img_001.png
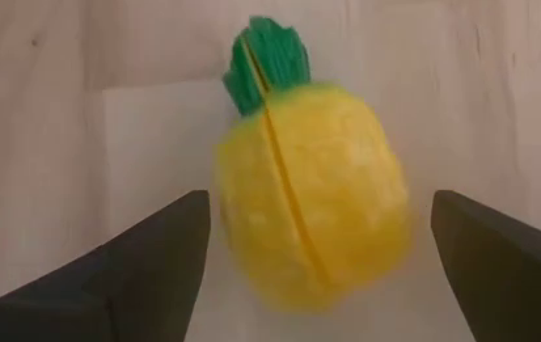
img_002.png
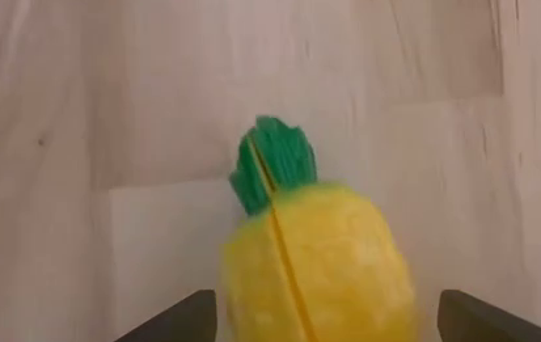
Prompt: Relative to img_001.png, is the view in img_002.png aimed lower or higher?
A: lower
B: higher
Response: B

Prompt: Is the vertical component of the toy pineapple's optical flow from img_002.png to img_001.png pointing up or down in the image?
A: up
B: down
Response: A

